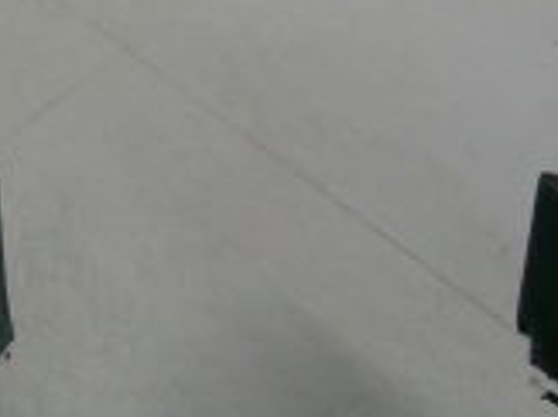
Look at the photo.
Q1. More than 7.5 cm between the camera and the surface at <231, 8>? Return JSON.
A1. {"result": true}

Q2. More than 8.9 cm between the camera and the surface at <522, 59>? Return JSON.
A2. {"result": true}

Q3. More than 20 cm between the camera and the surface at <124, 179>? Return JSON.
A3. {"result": false}

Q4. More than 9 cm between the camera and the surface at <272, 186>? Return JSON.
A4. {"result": true}

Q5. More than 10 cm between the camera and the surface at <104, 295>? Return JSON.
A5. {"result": true}

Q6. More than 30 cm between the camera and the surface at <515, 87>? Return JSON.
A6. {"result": false}

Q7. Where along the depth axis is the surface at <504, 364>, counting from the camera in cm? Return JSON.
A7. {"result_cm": 14.6}

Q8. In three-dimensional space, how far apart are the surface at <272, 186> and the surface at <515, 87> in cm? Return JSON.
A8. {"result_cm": 6.7}

